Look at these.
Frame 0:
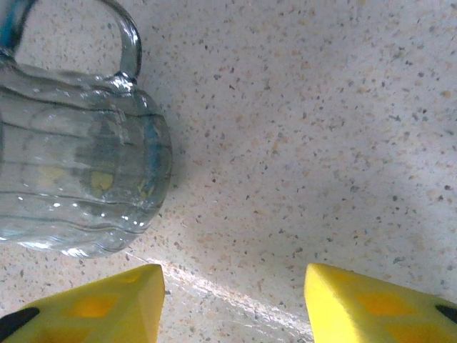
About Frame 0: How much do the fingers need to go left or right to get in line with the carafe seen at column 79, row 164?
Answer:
6.1 centimeters left
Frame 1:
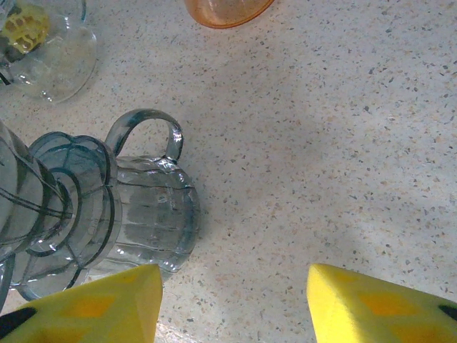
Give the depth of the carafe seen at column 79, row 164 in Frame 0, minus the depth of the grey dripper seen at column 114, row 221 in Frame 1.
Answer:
-3.3 centimeters
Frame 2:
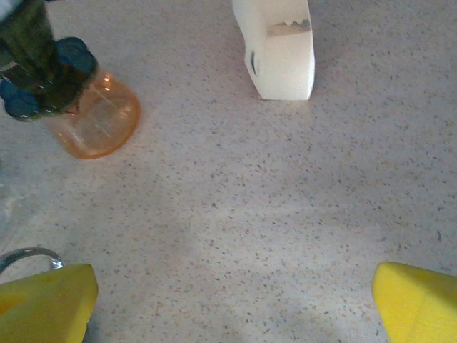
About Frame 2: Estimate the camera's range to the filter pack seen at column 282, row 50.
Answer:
26.3 centimeters
